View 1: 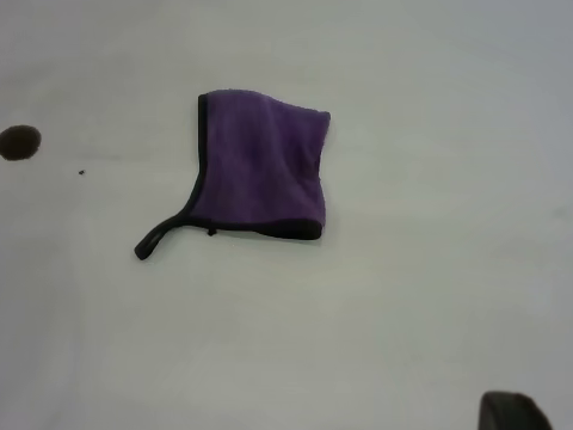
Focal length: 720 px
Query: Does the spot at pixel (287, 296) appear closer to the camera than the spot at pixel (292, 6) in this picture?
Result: yes
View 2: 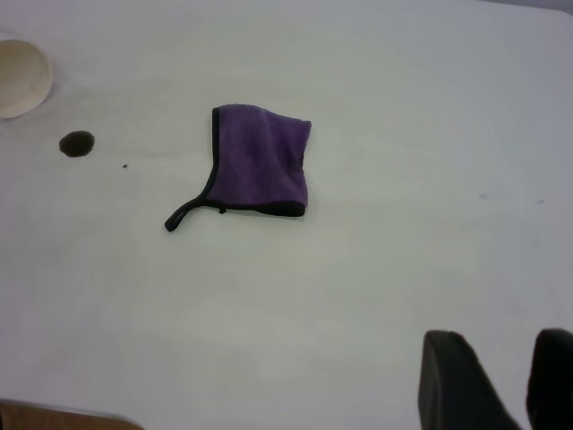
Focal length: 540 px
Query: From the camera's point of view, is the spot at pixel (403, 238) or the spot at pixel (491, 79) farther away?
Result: I'd go with the spot at pixel (491, 79).
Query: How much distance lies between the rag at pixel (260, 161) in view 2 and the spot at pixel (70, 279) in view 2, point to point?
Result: Roughly 21.9 cm.
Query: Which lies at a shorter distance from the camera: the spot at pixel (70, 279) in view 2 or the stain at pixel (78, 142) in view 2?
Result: The spot at pixel (70, 279) in view 2 is nearer the lens.
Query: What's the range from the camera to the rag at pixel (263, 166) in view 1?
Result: Somewhere near 57.1 cm.
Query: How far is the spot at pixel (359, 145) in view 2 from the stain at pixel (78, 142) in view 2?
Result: Roughly 30.3 cm.
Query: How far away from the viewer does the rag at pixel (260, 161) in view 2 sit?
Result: Somewhere near 56.9 cm.
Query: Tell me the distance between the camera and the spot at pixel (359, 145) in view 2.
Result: About 59.7 cm.
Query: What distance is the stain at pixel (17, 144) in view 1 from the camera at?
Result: Roughly 58.9 cm from the viewpoint.
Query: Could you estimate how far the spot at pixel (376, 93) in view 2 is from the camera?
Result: Around 63.9 cm.
